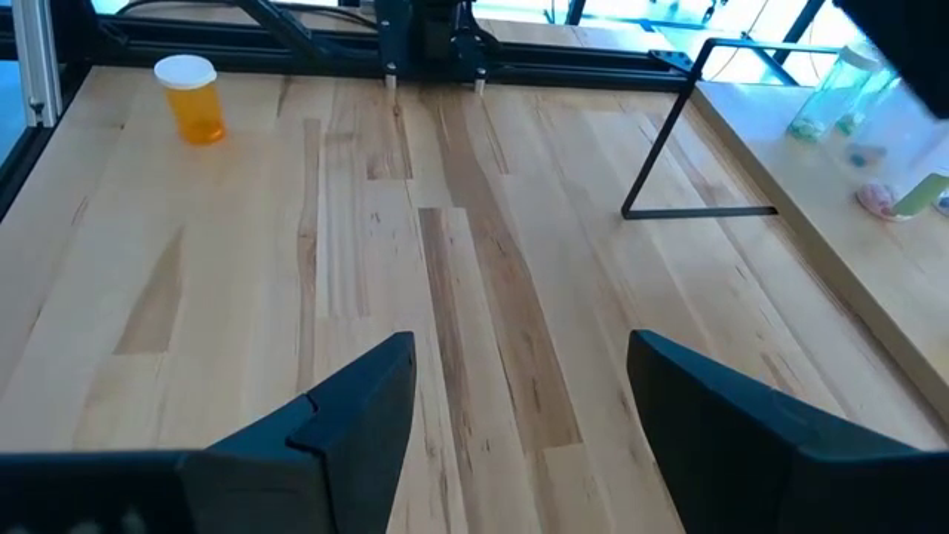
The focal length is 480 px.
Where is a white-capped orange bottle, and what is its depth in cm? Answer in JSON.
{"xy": [186, 73], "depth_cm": 40.2}
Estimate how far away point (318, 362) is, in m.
0.33
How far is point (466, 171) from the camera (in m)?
0.48
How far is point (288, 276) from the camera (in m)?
0.37
